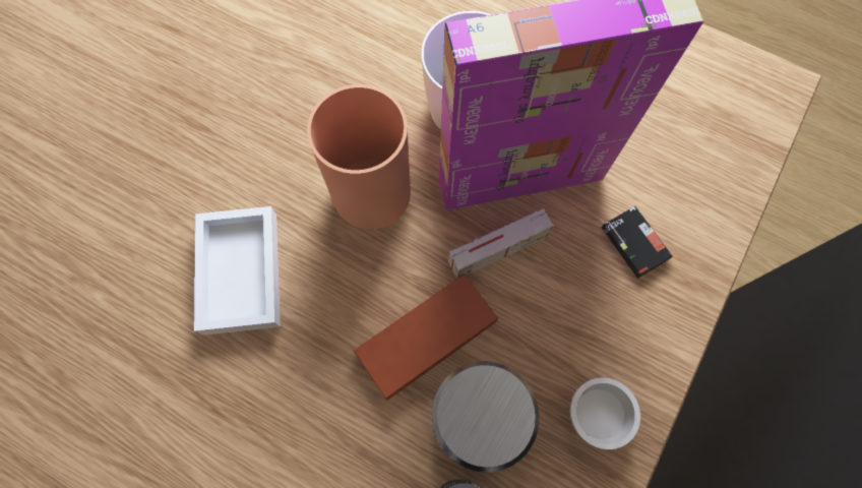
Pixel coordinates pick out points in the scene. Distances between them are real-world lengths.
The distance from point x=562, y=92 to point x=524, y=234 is 15.4 cm.
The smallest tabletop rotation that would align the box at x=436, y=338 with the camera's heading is 54 deg.
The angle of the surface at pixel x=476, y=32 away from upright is 90 deg.
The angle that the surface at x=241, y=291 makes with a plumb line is 90 deg.
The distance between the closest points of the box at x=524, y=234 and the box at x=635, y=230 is 5.1 cm.
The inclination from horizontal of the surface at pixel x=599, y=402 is 0 deg.
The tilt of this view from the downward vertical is 19 deg.
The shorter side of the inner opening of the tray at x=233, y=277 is 5.3 cm.
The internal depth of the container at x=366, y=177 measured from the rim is 12.0 cm.
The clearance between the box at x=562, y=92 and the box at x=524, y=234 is 2.7 cm.
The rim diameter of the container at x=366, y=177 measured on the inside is 7.0 cm.
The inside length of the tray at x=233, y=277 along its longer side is 9.2 cm.
